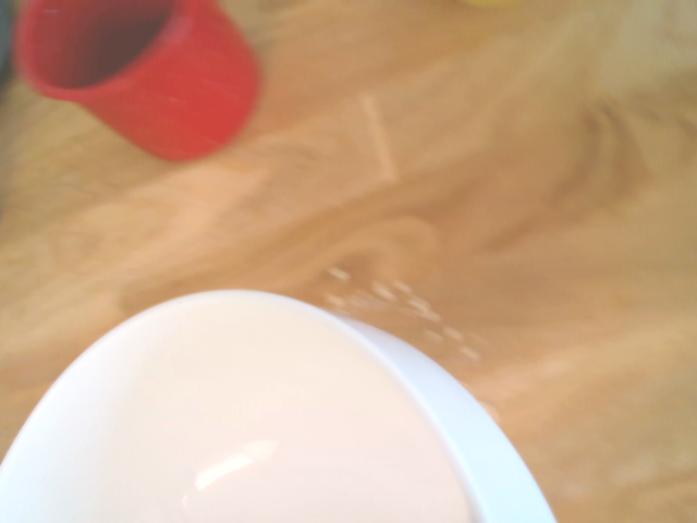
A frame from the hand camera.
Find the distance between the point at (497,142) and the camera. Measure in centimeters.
29.2 centimeters.
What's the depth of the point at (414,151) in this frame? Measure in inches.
11.9 inches.
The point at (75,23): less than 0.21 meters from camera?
No.
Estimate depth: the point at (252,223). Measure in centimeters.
31.6 centimeters.
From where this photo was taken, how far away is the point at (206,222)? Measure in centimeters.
32.2 centimeters.
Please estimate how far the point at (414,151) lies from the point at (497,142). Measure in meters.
0.037 meters.
